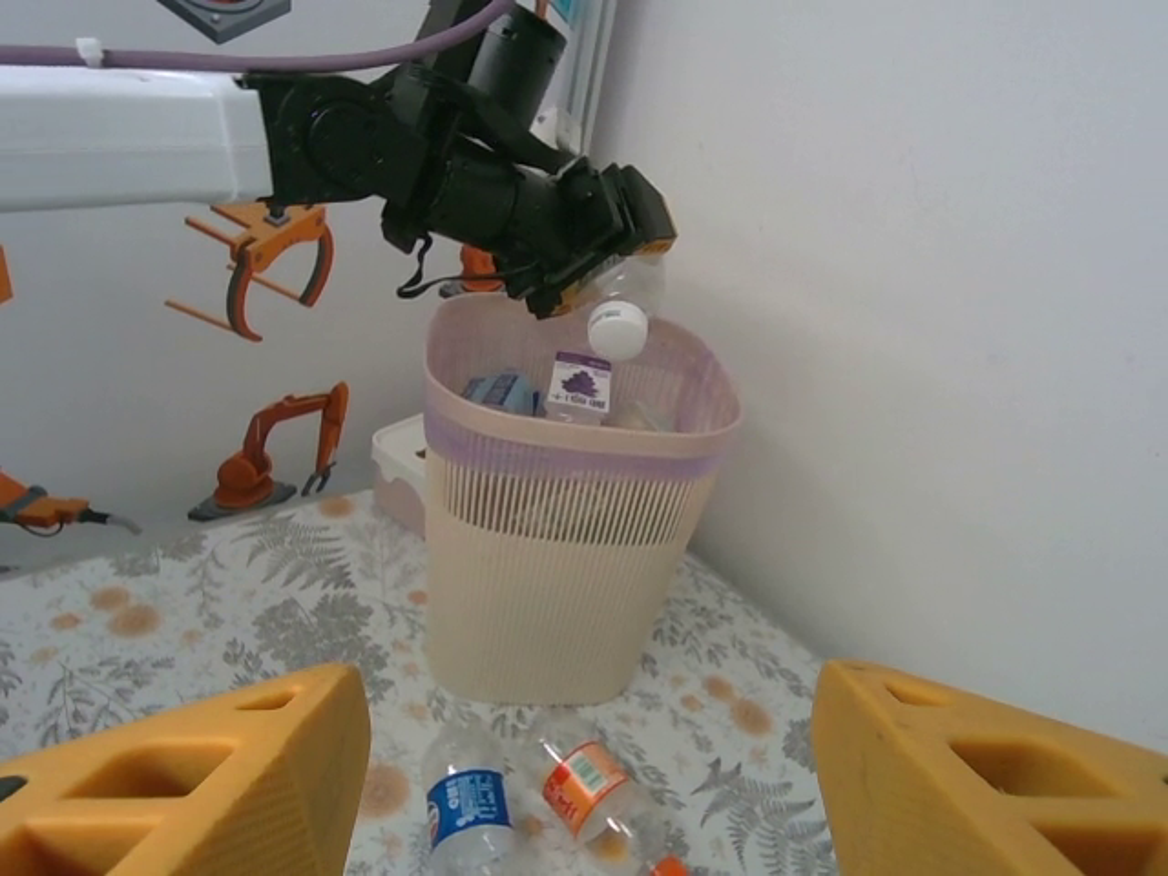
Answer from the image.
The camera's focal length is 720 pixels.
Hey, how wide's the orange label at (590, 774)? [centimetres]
3.8

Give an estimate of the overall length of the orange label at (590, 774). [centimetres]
5.6

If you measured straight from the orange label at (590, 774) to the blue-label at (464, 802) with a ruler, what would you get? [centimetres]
9.4

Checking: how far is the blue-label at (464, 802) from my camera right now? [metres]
0.491

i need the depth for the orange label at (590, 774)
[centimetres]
52.6

